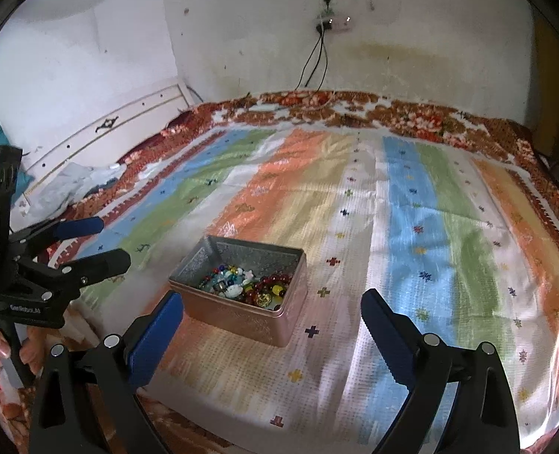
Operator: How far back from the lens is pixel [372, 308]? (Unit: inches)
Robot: I'd say 3.9 in.
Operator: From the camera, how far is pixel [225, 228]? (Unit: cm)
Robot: I'd say 40.5 cm.
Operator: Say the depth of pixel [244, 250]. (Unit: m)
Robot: Looks like 0.293 m.
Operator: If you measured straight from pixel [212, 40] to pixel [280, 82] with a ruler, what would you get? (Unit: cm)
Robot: Estimated: 50.1 cm.
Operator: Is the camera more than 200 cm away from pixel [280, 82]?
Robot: No.
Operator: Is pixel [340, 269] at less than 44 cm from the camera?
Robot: Yes.
